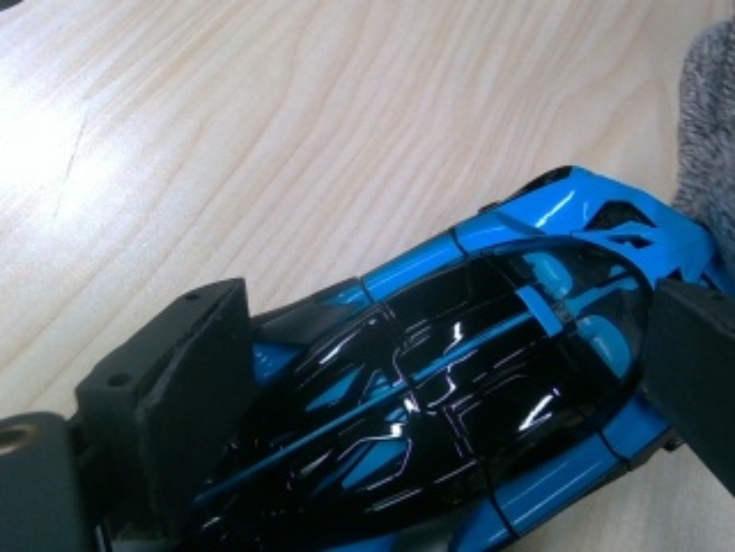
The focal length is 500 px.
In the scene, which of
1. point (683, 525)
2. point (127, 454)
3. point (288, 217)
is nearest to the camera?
point (127, 454)

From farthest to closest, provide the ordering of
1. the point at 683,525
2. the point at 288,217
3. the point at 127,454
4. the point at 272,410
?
1. the point at 288,217
2. the point at 683,525
3. the point at 272,410
4. the point at 127,454

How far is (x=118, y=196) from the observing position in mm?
162

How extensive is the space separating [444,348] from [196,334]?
40mm

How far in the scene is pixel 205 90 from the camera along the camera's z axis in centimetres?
18.4

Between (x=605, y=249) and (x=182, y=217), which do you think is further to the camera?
(x=182, y=217)

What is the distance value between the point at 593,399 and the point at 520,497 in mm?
21

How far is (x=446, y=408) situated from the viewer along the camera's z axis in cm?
8.1

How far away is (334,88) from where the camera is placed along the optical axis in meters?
0.181

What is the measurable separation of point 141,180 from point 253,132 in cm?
3.9

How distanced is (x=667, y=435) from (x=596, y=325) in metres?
0.024

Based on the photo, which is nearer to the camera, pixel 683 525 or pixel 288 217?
pixel 683 525

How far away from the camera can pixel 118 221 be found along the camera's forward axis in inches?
6.18

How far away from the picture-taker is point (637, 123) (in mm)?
165

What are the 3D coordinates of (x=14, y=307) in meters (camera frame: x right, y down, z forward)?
(-0.098, 0.009, 0.144)

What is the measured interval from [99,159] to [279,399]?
12.7 cm

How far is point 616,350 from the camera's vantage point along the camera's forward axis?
89 mm

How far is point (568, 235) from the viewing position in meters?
0.103

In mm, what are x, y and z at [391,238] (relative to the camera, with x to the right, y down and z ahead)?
(7, -11, 148)

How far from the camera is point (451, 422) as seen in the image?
8.0cm

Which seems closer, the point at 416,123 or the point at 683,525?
the point at 683,525

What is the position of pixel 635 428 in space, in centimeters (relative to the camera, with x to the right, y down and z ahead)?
(4.8, 2.7, 8.5)

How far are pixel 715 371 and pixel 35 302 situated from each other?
16.2 centimetres
